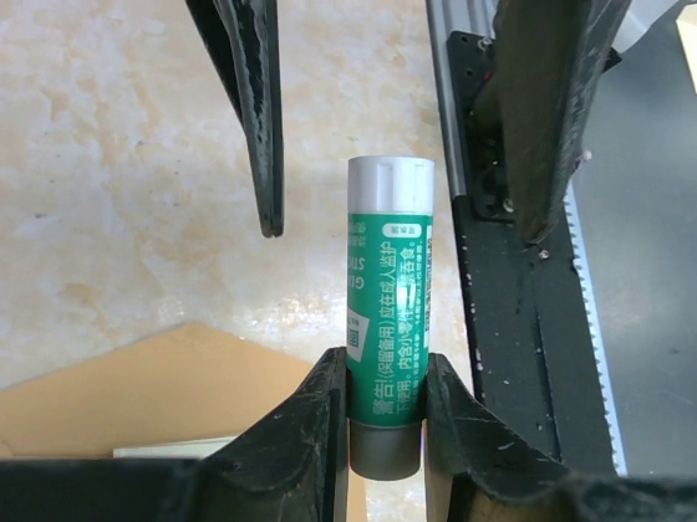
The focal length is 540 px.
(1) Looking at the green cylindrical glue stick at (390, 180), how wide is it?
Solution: I'd estimate 18 mm.
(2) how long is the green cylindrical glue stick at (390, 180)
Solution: close to 72 mm
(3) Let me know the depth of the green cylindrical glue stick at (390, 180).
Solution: About 113 mm.
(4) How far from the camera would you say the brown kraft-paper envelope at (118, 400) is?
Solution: Depth: 326 mm.
